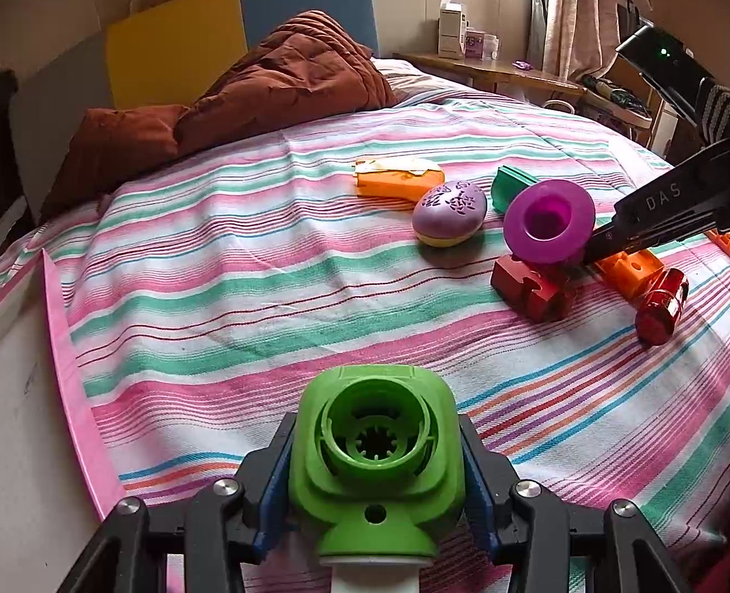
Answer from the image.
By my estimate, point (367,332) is 15.5 cm from the camera.
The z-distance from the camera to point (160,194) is 28.2 cm.
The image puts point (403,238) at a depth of 20.9 cm.
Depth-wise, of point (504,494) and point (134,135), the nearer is point (504,494).
